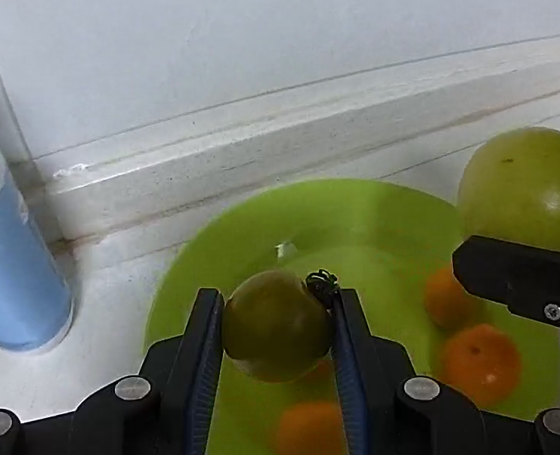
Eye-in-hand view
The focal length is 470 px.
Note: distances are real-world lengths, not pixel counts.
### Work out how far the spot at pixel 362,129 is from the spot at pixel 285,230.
10.8 cm

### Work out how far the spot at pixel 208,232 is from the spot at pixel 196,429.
19.7 cm

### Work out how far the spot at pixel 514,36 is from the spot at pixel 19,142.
40.5 cm

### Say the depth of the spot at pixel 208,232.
27.1 cm

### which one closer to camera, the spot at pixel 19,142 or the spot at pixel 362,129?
The spot at pixel 19,142

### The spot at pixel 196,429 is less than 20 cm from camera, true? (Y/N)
Y

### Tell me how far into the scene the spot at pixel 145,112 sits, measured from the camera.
26.5 cm

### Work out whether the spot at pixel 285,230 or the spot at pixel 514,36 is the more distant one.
The spot at pixel 514,36

